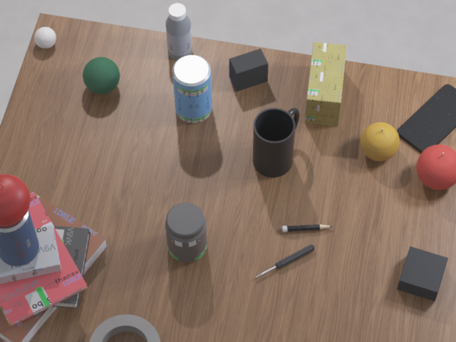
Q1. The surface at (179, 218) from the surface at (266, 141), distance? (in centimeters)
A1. 20

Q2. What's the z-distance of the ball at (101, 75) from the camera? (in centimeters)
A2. 212

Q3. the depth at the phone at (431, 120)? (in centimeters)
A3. 212

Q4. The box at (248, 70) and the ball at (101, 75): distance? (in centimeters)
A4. 26

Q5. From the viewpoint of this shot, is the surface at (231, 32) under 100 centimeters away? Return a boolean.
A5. false

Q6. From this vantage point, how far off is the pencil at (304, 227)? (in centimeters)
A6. 201

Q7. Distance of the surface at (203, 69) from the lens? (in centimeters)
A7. 204

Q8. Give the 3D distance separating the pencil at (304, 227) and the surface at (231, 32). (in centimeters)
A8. 132

